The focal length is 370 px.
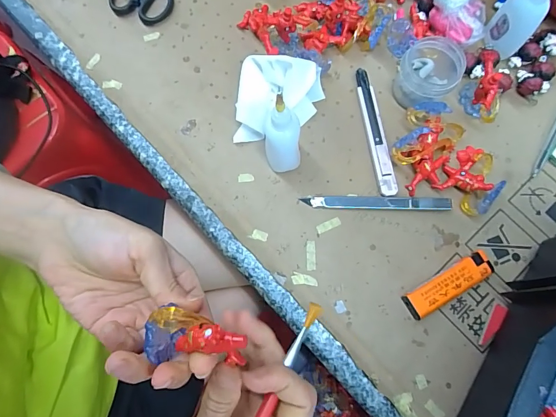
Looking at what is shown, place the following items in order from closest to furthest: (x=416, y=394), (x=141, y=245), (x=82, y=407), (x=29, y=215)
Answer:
(x=141, y=245)
(x=29, y=215)
(x=416, y=394)
(x=82, y=407)

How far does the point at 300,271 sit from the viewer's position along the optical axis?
327 mm

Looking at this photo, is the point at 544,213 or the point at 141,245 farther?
the point at 544,213

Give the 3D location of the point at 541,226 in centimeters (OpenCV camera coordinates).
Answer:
(24.1, 1.7, 34.5)

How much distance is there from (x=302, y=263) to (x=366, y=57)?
22.4cm

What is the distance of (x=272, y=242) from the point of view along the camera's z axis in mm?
332

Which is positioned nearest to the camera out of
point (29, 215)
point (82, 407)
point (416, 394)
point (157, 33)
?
point (29, 215)

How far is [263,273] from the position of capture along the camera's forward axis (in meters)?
0.336

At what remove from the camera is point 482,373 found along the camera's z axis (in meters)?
0.307

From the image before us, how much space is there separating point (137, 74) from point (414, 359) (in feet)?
1.221

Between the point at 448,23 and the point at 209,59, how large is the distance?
0.788 feet

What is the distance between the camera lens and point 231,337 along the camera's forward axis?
187mm

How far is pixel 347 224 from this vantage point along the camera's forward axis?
337 mm

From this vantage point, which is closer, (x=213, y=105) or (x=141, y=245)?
(x=141, y=245)

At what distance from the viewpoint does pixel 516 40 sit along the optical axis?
1.195 ft

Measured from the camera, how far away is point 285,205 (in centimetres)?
34.0

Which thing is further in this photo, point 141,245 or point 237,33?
point 237,33

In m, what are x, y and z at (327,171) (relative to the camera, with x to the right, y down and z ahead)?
(0.046, -0.035, 0.352)

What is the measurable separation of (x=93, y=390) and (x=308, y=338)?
0.707ft

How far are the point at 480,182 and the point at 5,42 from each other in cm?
82.3

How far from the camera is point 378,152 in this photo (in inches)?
13.73

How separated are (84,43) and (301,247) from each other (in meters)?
0.312

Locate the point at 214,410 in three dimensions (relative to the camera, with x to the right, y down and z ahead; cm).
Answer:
(-3.5, 11.3, 20.5)
